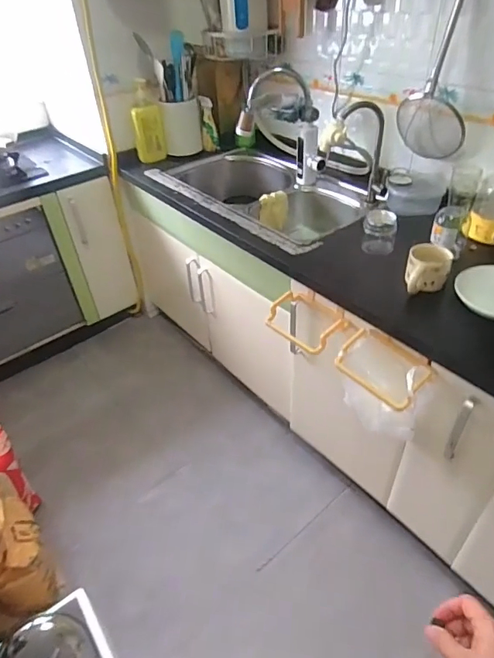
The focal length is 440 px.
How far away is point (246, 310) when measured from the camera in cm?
150.9

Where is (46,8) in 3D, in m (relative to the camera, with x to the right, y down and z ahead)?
(-0.822, -1.310, 1.811)

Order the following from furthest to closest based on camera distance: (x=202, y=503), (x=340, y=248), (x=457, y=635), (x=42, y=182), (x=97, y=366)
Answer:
(x=97, y=366) > (x=42, y=182) > (x=202, y=503) > (x=340, y=248) > (x=457, y=635)

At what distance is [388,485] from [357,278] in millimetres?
618

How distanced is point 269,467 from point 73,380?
0.902 metres

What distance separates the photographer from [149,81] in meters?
1.601

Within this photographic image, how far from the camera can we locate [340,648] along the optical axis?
1.160 meters

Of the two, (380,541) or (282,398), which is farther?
(282,398)

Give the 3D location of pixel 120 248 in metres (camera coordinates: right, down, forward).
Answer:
(-0.559, -0.357, 1.956)

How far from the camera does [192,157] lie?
5.899 feet

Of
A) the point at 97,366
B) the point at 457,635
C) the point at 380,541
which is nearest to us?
the point at 457,635

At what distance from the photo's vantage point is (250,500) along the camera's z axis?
148.8cm

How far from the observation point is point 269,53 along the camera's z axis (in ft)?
5.164

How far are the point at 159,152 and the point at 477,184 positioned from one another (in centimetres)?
114.4

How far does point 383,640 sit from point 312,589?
0.703 ft

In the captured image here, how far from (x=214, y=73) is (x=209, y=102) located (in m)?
0.124

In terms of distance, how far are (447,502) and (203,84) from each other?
1.694m

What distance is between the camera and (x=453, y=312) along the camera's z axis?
1.030 m

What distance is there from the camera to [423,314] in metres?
1.061

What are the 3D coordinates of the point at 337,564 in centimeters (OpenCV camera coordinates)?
(26.5, 69.2, 129.9)

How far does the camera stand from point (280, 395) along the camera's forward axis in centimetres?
151.3

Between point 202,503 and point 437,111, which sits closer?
point 437,111

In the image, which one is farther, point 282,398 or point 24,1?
point 24,1
